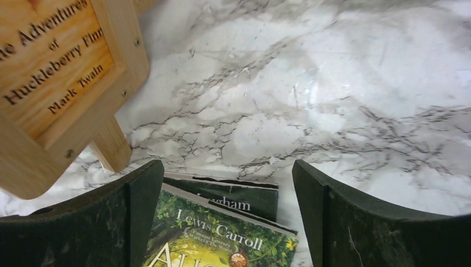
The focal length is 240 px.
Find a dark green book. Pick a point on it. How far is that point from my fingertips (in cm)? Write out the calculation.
Where the fingertips would meet: at (226, 164), depth ≈ 14.9 cm
Dark green book: at (247, 196), depth ≈ 22.8 cm
Ahead = object depth − fingertip depth = 22.8 − 14.9 = 7.9 cm
Right of the fingertips ≈ 1.7 cm
Down from the fingertips ≈ 3.9 cm
Distance = √(ahead² + right² + down²) = √(7.9² + 1.7² + 3.9²) = 9.0 cm
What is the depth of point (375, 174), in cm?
22.3
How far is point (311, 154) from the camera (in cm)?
23.1
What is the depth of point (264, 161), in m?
0.24
